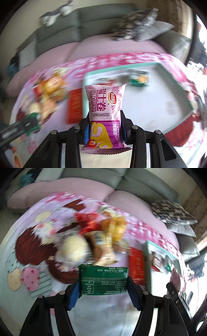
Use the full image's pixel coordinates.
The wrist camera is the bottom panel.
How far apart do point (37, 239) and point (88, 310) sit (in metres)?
0.216

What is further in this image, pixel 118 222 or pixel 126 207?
pixel 126 207

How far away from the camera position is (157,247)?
26.0 centimetres

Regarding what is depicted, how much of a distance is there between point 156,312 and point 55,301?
0.281 m

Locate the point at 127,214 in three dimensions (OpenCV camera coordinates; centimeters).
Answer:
(11.9, -21.1, 33.8)

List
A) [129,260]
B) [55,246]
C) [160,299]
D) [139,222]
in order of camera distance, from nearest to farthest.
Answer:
[160,299] < [55,246] < [129,260] < [139,222]

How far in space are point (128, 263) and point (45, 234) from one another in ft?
0.807

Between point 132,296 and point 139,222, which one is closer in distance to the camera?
point 132,296

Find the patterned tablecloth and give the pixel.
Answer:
(32, 248)

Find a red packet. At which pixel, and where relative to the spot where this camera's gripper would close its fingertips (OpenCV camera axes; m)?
(137, 266), offset (0.094, -0.009, 0.074)

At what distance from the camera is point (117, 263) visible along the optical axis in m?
0.203

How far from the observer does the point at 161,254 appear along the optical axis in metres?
0.283

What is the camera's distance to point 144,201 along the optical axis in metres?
0.603

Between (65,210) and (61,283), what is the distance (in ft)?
0.765

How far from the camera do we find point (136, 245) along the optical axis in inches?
9.90

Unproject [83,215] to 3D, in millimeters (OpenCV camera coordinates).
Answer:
(-49, -107, 179)

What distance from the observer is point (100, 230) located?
0.205 m

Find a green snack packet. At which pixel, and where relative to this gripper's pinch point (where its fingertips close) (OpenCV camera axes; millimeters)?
(103, 280), offset (1, -5, -33)

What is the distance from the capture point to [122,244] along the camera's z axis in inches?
7.77

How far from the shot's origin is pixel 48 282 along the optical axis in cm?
13.4
